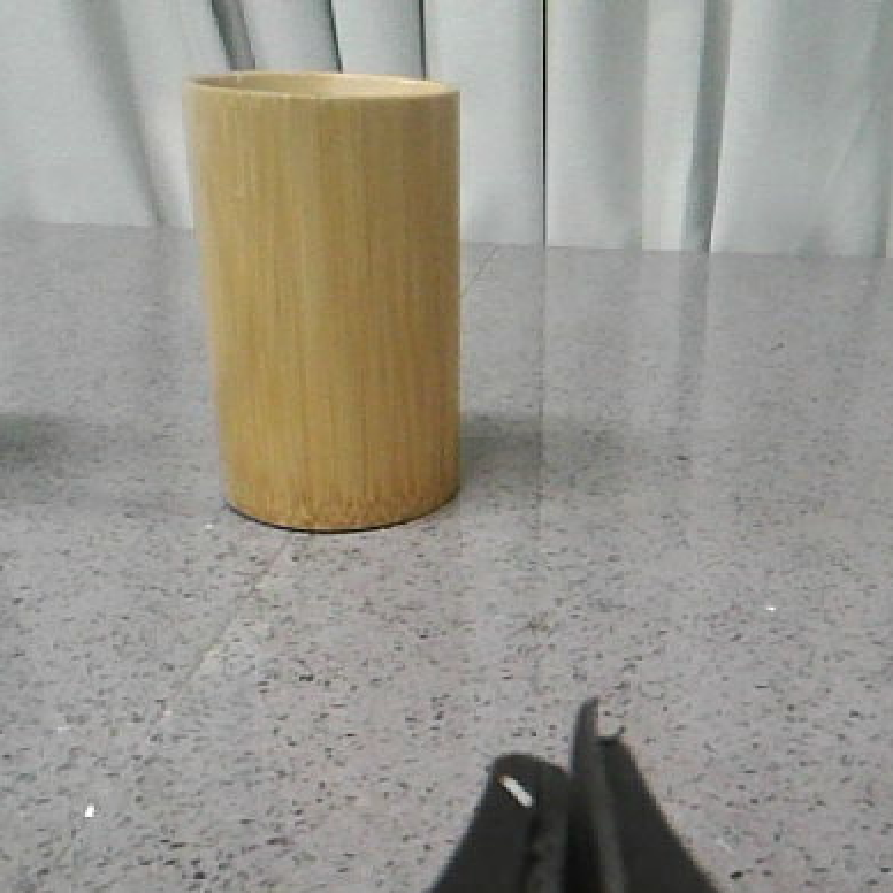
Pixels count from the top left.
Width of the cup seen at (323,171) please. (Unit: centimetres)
8 cm

